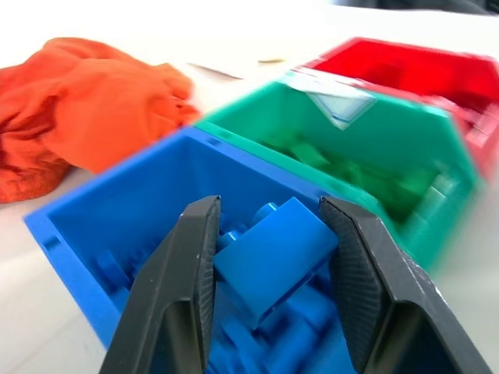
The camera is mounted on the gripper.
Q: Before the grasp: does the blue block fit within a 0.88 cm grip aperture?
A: No
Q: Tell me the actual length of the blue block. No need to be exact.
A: Approx. 3 cm
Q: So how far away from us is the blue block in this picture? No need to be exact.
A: Approx. 8 cm
